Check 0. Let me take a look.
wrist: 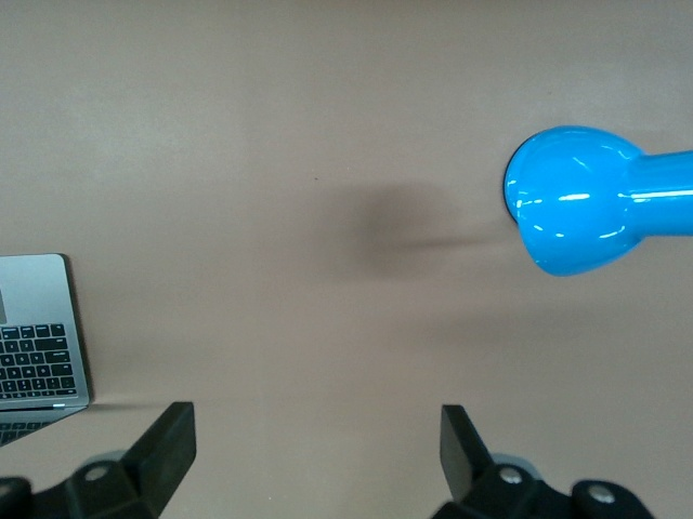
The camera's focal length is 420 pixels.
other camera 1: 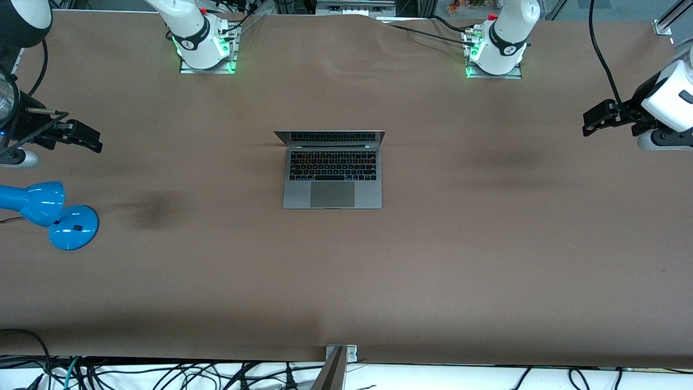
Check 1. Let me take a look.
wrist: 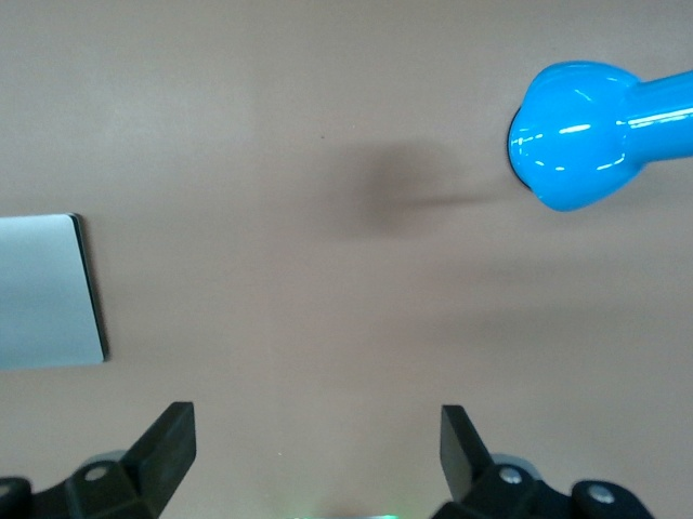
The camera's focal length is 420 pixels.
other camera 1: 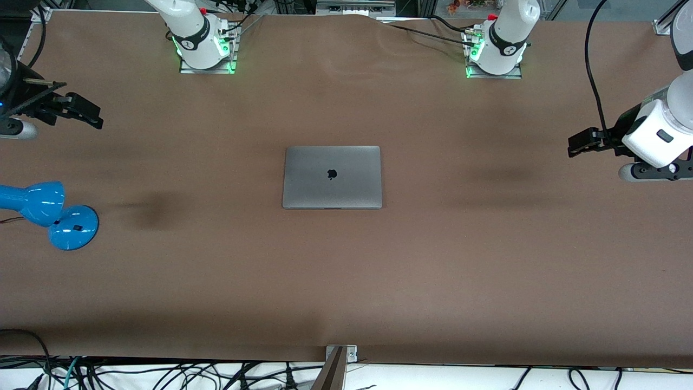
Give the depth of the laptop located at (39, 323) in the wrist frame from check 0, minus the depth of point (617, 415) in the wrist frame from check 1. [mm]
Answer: -92 millimeters.
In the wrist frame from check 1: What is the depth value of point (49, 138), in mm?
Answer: 530 millimeters.
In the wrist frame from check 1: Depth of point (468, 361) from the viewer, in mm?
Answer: 609 millimeters.
